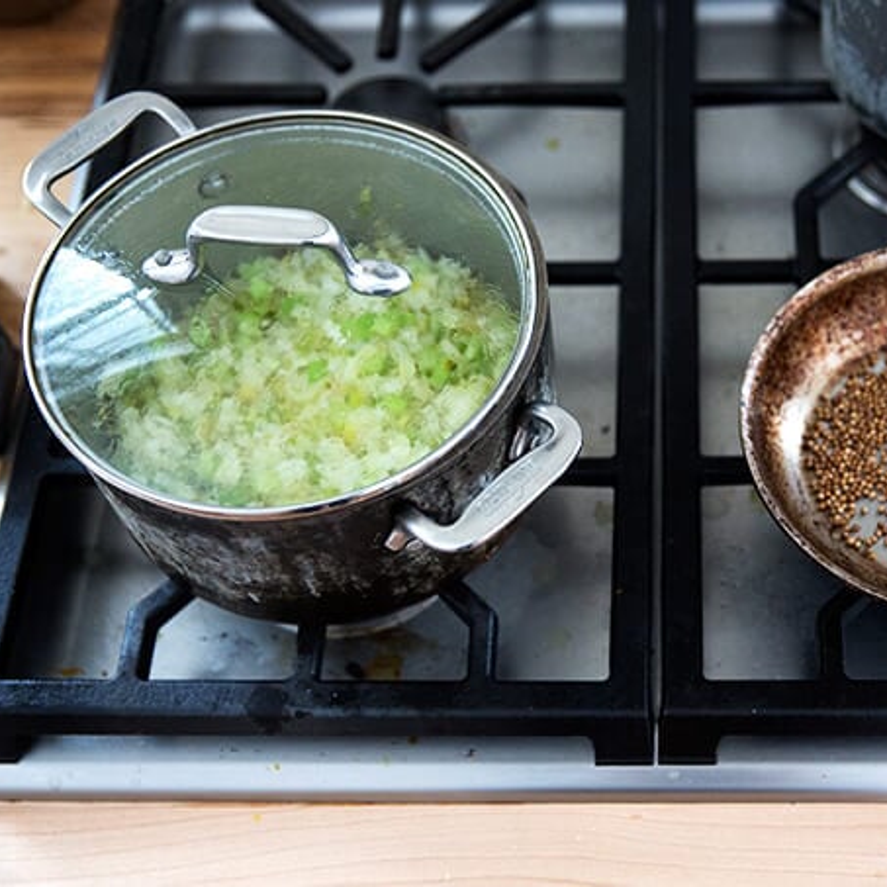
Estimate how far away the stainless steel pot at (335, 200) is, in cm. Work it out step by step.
Endpoints: (24, 357), (552, 357)
True size ≈ 28.9 cm
Size in pixels = 552 - 24 = 528 px
Focal length ≈ 1350 px
Distance = focal length × true size / size in pixels = 1350 × 28.9 / 528 = 73.9 cm
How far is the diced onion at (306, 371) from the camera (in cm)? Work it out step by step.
Endpoints: (97, 395), (518, 334)
True size ≈ 23.4 cm
Size in pixels = √((518 - 97)² + (395 - 334)²) = 425 px
Distance = focal length × true size / size in pixels = 1350 × 23.4 / 425 = 74.3 cm
